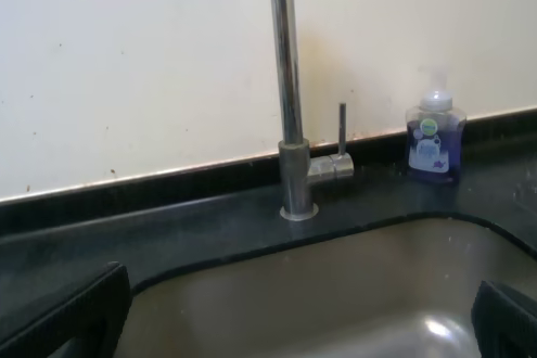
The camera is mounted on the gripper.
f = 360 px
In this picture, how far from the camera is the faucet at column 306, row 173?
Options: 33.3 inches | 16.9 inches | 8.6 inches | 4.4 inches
16.9 inches
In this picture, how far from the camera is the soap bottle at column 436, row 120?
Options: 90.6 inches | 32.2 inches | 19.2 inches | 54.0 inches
19.2 inches
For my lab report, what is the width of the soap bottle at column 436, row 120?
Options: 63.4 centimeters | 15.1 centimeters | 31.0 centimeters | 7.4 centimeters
7.4 centimeters
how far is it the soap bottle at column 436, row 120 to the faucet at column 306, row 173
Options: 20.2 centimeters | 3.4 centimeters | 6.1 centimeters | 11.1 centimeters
20.2 centimeters
